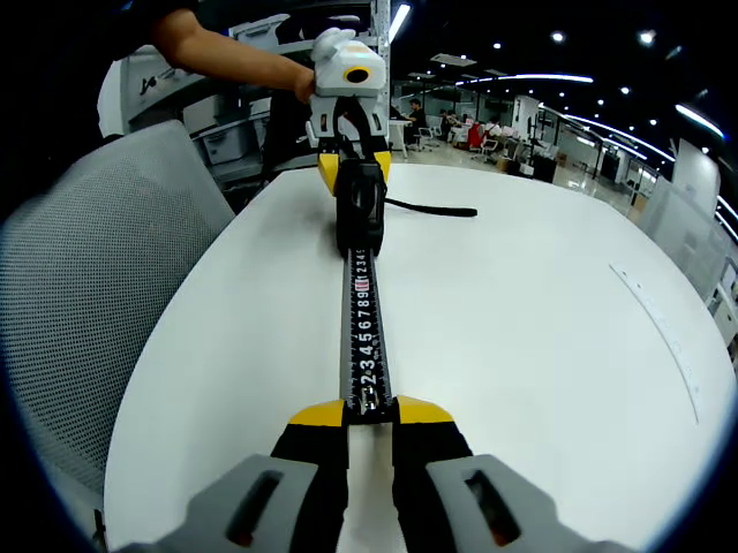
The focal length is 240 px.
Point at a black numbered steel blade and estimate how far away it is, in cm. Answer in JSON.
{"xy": [367, 394], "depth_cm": 12.2}
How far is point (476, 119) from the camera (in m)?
4.579
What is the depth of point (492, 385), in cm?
13.3
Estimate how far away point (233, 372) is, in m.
0.137
